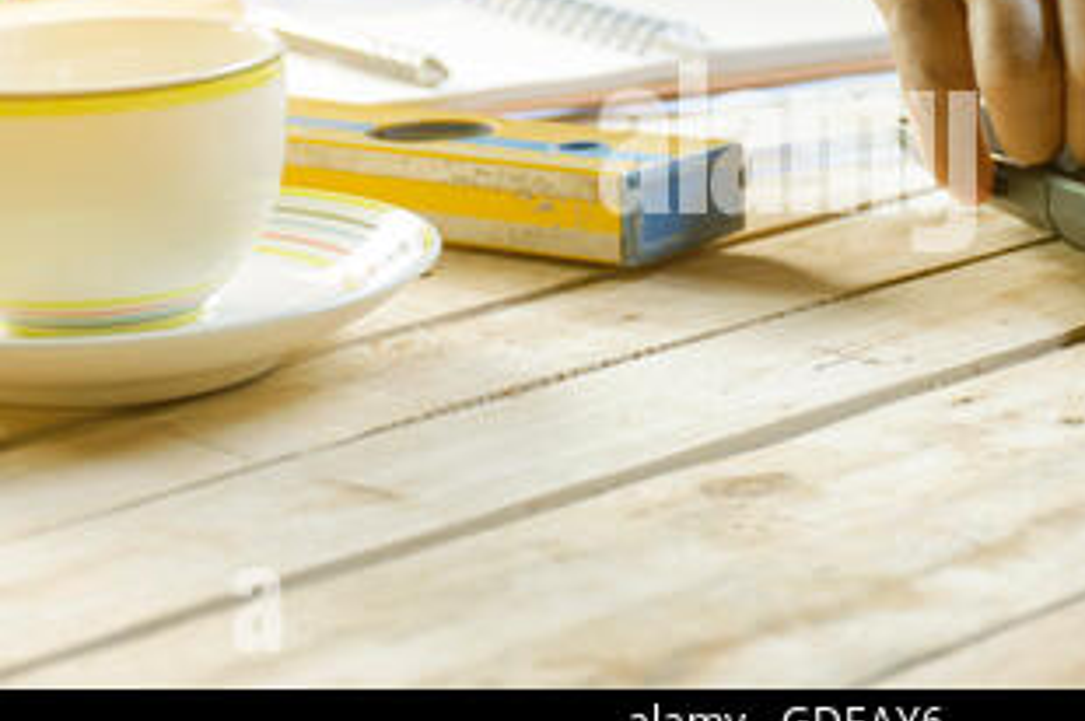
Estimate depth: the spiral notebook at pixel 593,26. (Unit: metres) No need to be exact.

Around 1.5 m

